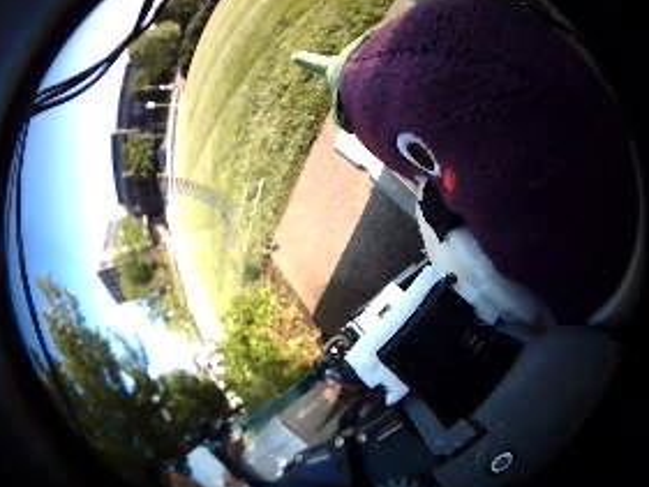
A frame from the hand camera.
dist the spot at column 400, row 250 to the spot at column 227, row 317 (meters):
1.83
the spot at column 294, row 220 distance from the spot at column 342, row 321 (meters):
1.04
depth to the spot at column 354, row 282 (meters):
1.33
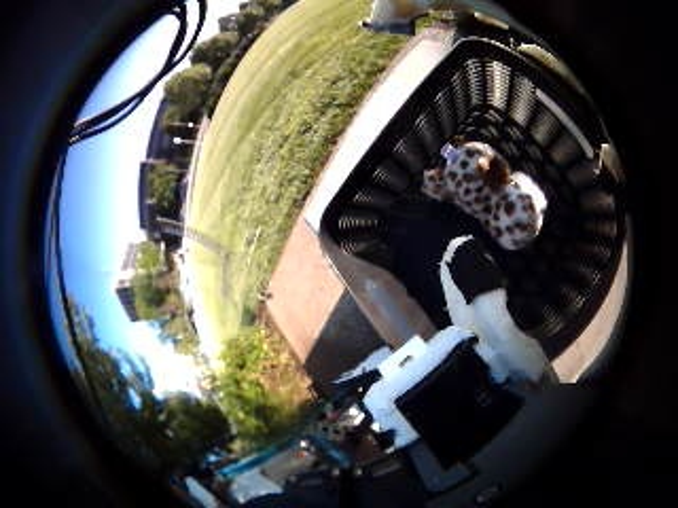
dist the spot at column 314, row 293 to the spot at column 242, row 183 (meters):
1.92
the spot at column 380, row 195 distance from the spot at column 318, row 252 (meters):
0.96
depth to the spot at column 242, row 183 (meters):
2.00
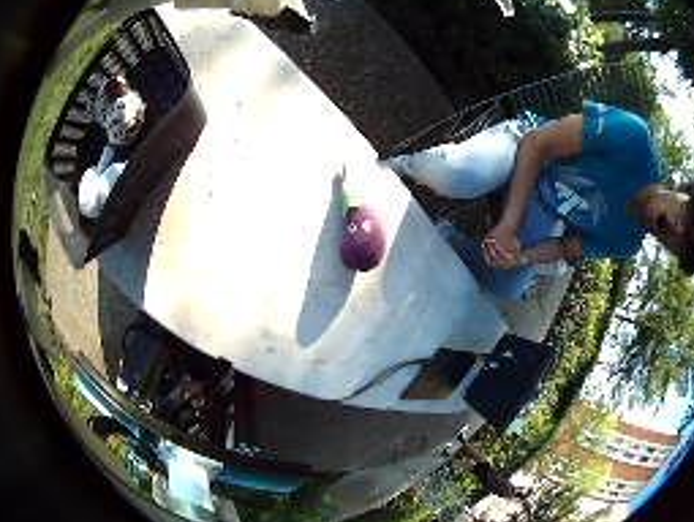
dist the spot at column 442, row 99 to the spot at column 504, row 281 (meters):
1.11
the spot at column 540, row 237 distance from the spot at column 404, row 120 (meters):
0.86
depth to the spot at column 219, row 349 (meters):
0.42
